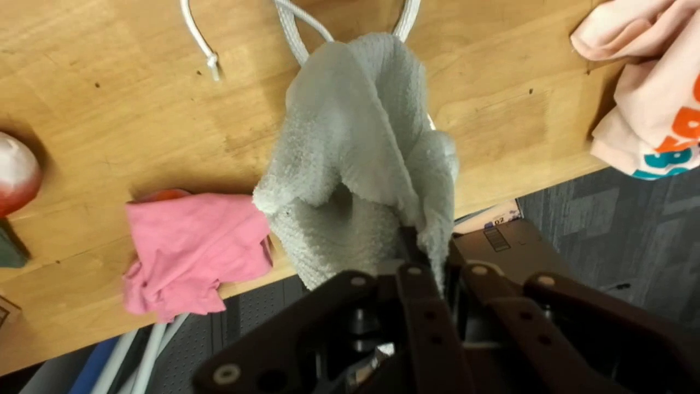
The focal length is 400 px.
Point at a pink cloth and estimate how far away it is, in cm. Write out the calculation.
Location: (200, 233)
Edges: (135, 260), (268, 253)
Apparent size = √((268 − 135)² + (260 − 253)²) = 133 px
Actual size ≈ 14.4 cm
Distance from the camera = focal length × actual size ÷ apparent size = 400 × 14.4 ÷ 133 = 43.3 cm
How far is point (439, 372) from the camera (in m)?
0.076
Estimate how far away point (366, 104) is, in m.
0.170
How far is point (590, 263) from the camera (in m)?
2.214
